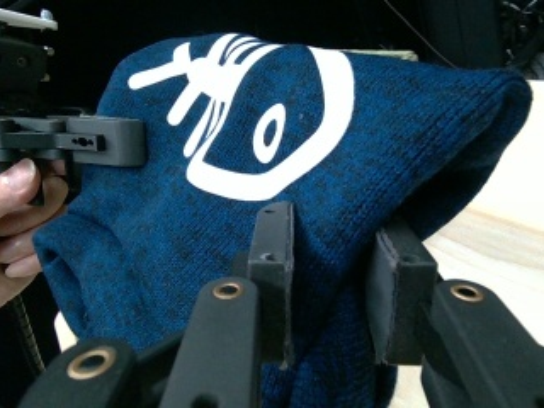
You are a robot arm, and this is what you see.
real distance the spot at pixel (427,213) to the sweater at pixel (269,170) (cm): 5
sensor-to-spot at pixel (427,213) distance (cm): 10
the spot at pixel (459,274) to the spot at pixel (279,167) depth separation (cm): 20
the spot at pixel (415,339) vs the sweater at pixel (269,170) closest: spot at pixel (415,339)
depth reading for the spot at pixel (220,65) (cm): 17
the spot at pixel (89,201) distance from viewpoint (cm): 20
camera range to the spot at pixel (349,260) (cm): 8
